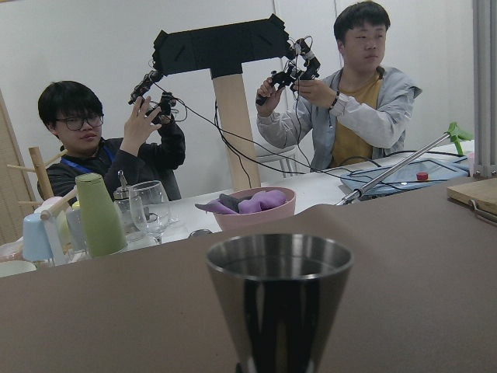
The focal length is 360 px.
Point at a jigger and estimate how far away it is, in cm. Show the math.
Pixel: (280, 283)
Edges: (220, 303), (338, 303)
Apparent size = 338 - 220 = 118 px
True size ≈ 3.9 cm
Depth = focal length * true size / apparent size = 360 * 3.9 / 118 = 11.9 cm
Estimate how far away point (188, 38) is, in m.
1.115
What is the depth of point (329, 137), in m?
1.554
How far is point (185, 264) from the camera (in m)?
0.540
